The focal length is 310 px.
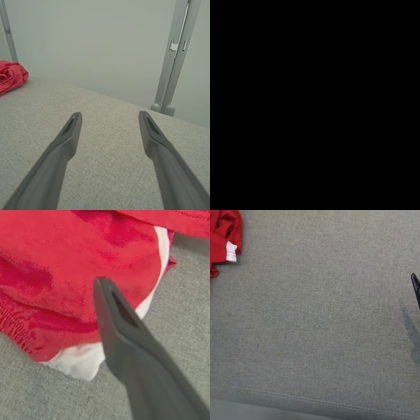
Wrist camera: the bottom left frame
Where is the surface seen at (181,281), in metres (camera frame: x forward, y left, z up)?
(0.213, -0.047, 0.022)

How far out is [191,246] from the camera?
8.70 inches

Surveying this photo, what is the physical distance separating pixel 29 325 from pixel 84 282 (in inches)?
1.35

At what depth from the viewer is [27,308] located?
0.148 metres

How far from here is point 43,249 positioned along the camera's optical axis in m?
0.138

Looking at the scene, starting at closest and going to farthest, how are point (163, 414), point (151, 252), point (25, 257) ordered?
1. point (163, 414)
2. point (25, 257)
3. point (151, 252)

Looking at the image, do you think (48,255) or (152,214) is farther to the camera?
(152,214)

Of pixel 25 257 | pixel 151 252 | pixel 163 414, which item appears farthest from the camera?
pixel 151 252

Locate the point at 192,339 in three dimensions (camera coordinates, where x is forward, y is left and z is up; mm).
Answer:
(206, -50, -14)

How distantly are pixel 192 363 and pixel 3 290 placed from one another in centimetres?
12.1

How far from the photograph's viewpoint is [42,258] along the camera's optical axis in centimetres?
13.7

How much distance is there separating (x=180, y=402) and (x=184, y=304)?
0.143 m

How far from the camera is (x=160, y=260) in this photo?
0.564 ft

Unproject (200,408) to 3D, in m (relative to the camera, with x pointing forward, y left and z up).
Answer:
(0.073, -0.019, -0.019)

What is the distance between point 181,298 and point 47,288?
0.101 metres

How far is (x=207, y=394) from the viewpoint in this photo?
201 mm

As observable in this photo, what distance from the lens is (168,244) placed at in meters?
0.184

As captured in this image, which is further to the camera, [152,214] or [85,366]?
[152,214]

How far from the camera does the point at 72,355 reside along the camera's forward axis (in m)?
0.150

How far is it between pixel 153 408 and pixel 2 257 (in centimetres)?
9.9

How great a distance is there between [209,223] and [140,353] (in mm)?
139

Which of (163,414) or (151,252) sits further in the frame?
(151,252)

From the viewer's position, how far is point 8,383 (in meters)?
0.174
